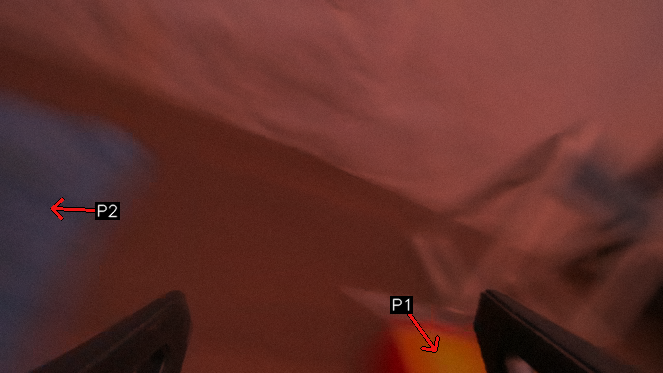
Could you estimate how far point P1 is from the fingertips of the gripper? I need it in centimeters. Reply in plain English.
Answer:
Roughly 25.6 cm.
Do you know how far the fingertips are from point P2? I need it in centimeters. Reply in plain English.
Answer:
The fingertips are 28.0 cm from point P2.
